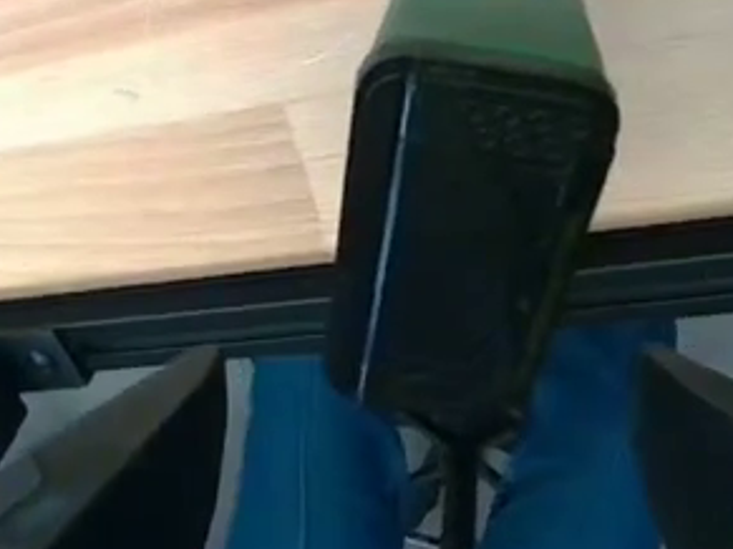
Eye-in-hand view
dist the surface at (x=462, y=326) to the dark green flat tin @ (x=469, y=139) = 2.9 cm
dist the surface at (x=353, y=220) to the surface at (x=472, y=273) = 1.7 cm
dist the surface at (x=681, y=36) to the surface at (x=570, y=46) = 8.5 cm
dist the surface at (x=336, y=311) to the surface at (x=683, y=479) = 5.1 cm
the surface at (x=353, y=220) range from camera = 10.7 cm
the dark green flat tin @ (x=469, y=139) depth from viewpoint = 9.6 cm
